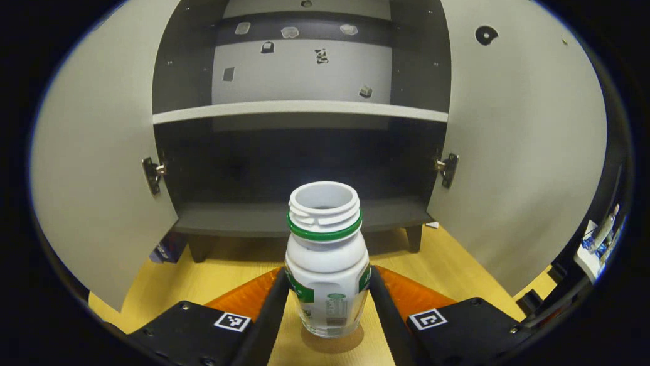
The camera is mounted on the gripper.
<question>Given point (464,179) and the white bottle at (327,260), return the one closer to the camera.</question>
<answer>The white bottle at (327,260)</answer>
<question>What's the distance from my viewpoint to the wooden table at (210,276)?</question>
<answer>About 29.8cm</answer>
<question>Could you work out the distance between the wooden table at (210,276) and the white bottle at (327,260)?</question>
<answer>About 34.1cm</answer>
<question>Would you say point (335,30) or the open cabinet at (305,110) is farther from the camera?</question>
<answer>Point (335,30)</answer>
